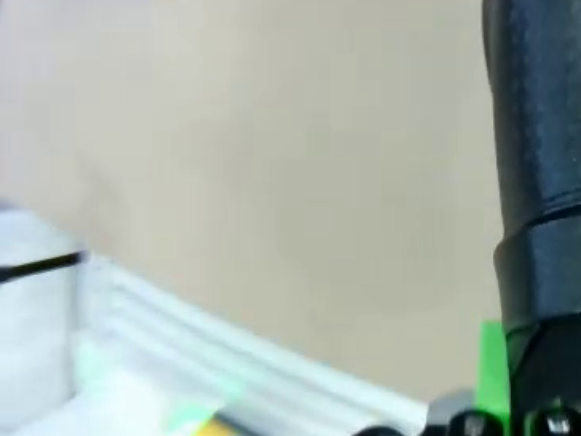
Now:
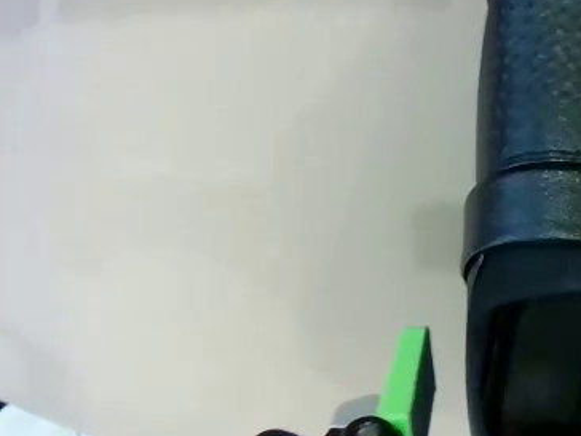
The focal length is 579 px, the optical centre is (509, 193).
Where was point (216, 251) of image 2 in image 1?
[285, 110]
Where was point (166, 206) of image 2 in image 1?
[258, 71]
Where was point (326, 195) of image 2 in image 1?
[380, 80]
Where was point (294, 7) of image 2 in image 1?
out of view
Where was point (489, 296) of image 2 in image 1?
moved
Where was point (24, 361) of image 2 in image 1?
[86, 189]
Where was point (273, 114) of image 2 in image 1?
[359, 16]
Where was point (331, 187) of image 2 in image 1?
[385, 75]
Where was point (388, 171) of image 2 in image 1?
[429, 70]
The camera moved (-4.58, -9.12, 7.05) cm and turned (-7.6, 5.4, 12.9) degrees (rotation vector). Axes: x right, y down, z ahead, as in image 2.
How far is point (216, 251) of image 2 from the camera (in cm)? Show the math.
Same point in image 1: (285, 110)
Lens distortion: too large to triangulate
Depth ~ 26.5 cm
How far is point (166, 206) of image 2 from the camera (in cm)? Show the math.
Same point in image 1: (258, 71)
Lens distortion: too large to triangulate
Depth ~ 26.0 cm
